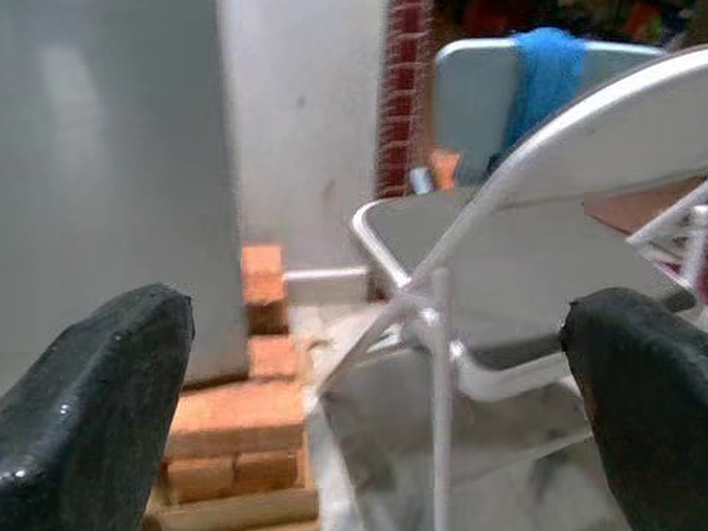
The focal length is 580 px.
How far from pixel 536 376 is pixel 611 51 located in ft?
1.759

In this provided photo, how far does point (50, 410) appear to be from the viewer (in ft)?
0.199

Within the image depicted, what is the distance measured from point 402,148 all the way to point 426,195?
21.3 cm

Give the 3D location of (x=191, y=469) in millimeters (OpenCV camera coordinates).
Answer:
(-234, 293, 807)

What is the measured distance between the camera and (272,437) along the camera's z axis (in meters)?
0.808

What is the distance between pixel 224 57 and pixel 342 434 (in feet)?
2.226

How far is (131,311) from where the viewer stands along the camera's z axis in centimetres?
8.1

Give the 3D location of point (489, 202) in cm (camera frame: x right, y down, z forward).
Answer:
(11.3, -5.2, 48.7)

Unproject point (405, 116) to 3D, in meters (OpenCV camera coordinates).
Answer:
(0.094, -0.280, 1.086)

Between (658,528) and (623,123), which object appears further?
(623,123)

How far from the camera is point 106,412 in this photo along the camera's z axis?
66 mm

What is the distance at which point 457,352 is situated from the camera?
631 millimetres

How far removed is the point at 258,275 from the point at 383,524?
46.2cm

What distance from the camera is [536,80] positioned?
885 mm

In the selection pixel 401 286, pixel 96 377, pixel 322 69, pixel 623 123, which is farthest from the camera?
pixel 322 69

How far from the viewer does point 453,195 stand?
939 millimetres

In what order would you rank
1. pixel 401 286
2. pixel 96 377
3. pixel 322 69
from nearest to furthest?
pixel 96 377 → pixel 401 286 → pixel 322 69

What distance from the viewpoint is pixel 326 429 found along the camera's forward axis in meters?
1.031

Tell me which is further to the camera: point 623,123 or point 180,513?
point 180,513

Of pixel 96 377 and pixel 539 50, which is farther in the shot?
pixel 539 50

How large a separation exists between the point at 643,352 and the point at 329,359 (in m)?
1.107

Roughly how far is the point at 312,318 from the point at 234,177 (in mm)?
631

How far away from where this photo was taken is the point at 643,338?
0.260 feet
